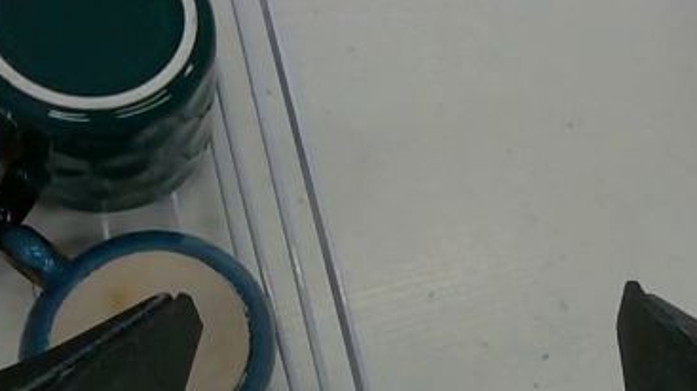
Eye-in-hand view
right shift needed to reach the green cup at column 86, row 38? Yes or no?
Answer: No
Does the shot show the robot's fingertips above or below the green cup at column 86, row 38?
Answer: Below
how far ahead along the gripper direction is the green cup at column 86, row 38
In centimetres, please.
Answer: 12.1
